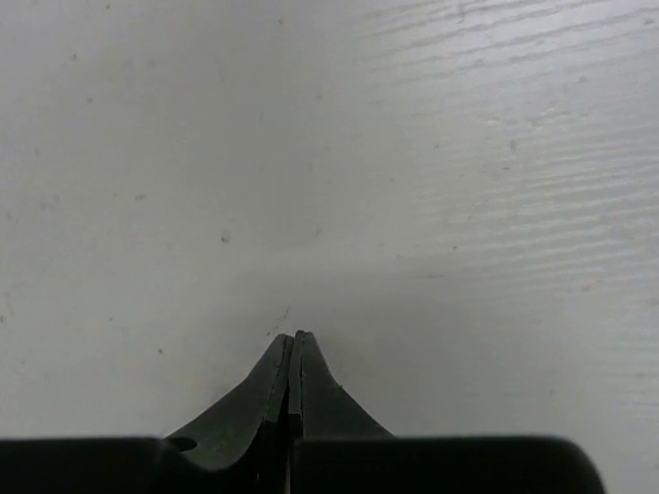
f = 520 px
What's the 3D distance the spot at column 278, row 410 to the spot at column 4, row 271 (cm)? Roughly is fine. 17 cm
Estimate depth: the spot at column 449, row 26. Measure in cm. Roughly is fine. 16 cm
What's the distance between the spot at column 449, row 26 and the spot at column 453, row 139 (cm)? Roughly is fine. 3 cm
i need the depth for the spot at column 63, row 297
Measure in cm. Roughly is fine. 20 cm
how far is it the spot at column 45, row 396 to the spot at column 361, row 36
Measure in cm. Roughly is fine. 18 cm
